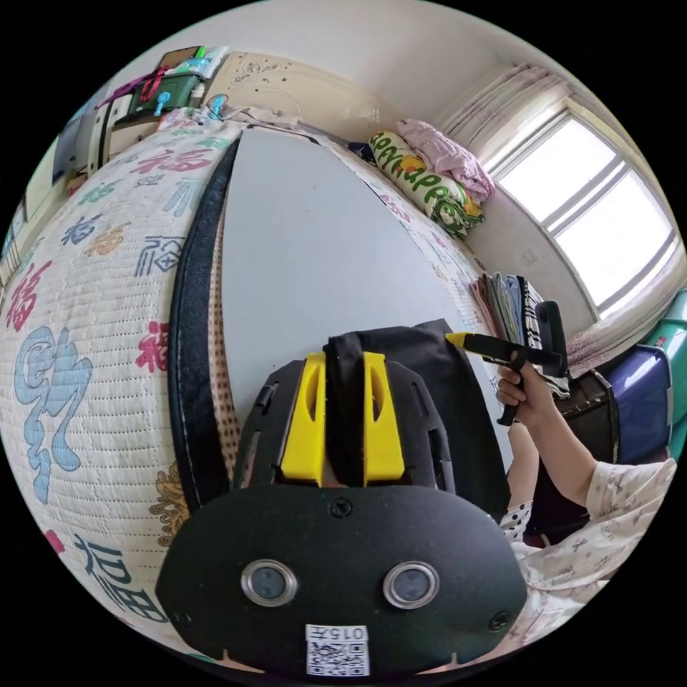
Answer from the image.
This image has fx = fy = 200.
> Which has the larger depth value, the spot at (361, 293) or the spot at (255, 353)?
I'd go with the spot at (361, 293).
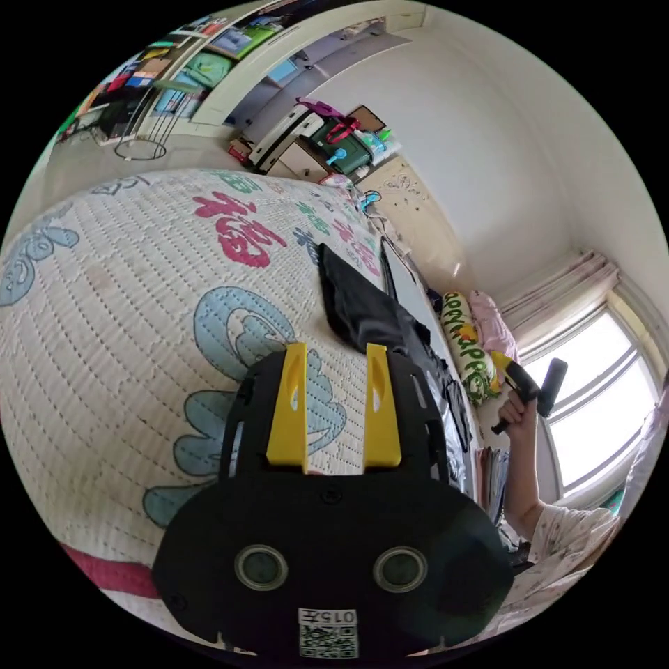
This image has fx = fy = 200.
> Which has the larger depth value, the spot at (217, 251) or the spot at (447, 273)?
I'd go with the spot at (447, 273).
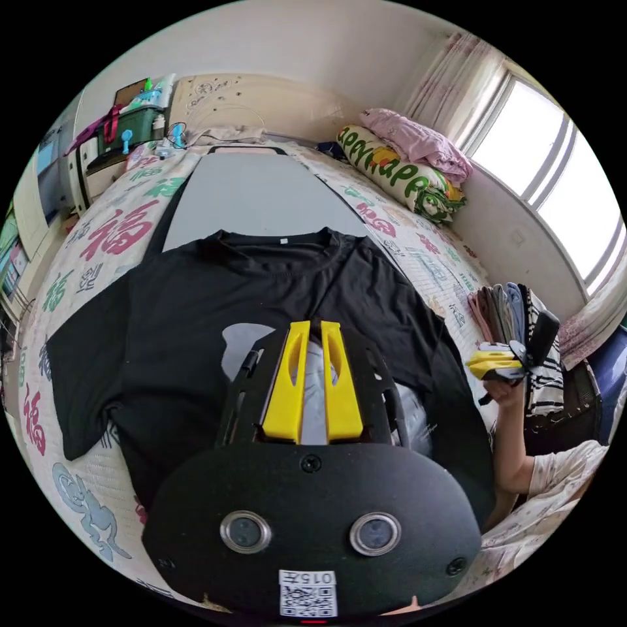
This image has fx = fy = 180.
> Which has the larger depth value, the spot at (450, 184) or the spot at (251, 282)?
I'd go with the spot at (450, 184).
